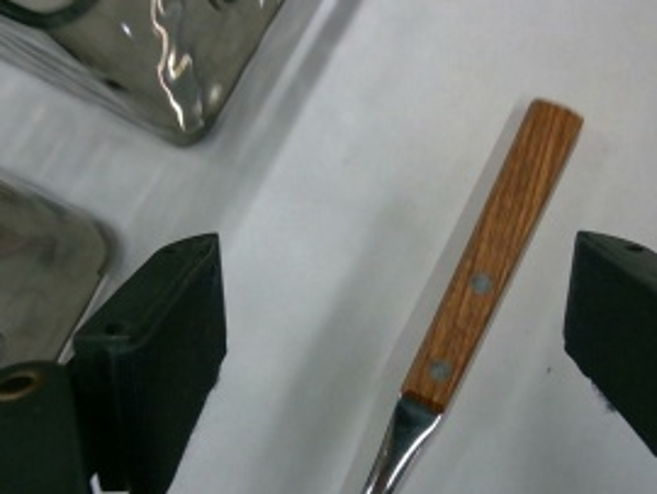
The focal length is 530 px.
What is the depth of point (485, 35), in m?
0.175
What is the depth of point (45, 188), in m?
0.173
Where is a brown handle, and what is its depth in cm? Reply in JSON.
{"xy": [546, 137], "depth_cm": 15.7}
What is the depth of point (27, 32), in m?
0.106
